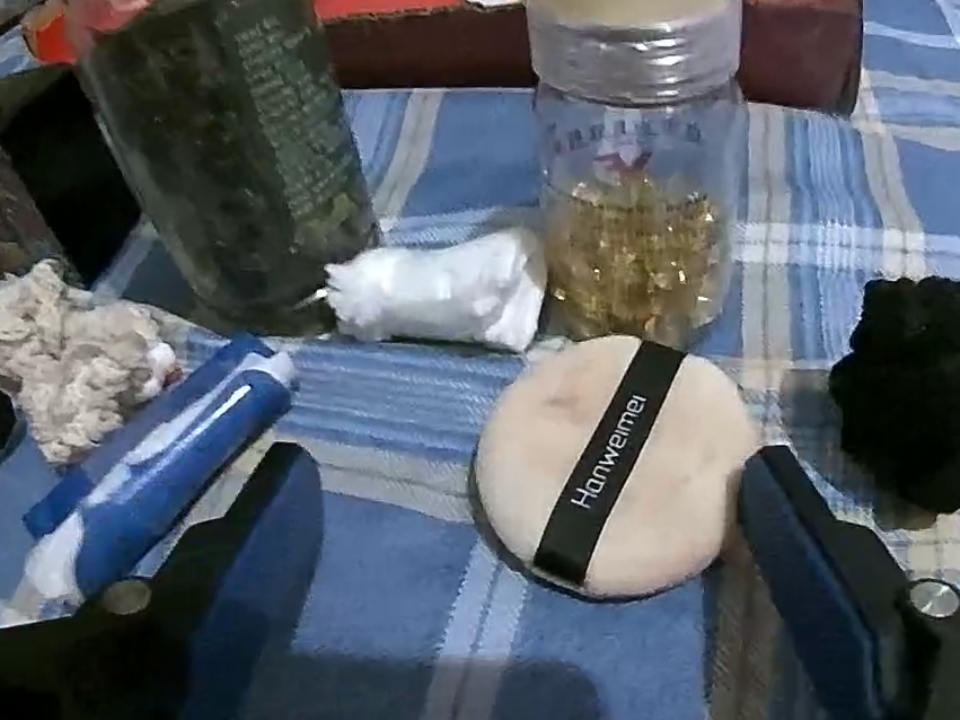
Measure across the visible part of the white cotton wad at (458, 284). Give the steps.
Physical size ≈ 5.0 cm
Edge pixels: (327, 274), (544, 292)
Apparent size = √((544 - 327)² + (292 - 274)²) = 218 px
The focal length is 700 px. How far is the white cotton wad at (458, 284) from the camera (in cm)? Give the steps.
Depth = focal length · physical size / apparent size = 700 · 5.0 / 218 = 16.1 cm
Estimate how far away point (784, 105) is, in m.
0.224
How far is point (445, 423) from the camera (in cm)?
14.7
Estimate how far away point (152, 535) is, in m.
0.127
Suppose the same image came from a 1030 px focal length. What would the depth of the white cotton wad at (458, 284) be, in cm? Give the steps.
Depth = focal length · physical size / apparent size = 1030 · 5.0 / 218 = 23.6 cm
